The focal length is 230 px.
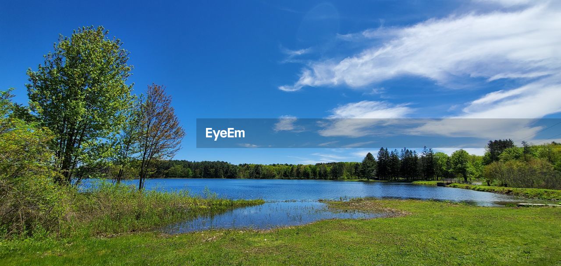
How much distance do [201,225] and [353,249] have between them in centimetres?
1211

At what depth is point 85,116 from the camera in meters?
15.3

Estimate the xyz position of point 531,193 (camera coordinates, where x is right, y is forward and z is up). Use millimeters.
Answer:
(39005, 35625, -9334)

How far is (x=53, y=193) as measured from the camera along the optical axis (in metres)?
9.88

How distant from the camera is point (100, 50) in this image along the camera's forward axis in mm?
16109

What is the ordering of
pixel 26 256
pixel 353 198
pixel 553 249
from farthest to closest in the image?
1. pixel 353 198
2. pixel 553 249
3. pixel 26 256

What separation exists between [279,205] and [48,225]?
23.2m

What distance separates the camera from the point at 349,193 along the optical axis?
49156 millimetres

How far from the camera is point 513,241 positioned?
10.0 metres

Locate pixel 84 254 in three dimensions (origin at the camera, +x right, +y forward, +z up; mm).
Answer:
(-7065, 8273, -4399)

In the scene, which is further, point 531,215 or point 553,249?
point 531,215

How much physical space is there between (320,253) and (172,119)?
22.1m

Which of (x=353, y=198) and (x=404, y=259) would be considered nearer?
(x=404, y=259)

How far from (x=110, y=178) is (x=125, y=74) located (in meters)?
9.35

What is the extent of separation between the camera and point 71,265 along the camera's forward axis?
23.4ft

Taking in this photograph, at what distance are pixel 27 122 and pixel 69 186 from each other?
464cm

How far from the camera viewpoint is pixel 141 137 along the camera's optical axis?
2406 cm

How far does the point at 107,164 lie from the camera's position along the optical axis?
16906mm

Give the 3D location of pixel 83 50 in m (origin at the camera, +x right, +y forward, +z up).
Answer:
(-13.27, 15.41, 5.54)

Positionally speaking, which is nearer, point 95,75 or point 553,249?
point 553,249

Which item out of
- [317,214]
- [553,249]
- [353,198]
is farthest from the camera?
[353,198]

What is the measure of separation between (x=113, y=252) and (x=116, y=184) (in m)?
9.95

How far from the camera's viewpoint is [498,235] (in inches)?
439
